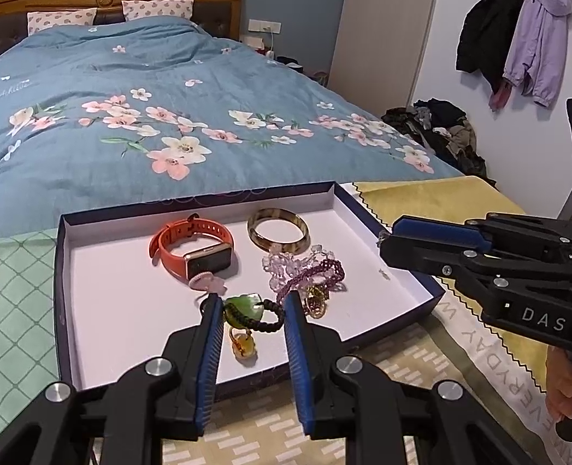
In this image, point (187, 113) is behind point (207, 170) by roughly 25.4cm.
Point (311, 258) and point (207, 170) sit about 31.4cm from each other.
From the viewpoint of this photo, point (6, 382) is 15.1cm away.
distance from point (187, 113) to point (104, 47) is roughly 99.5cm
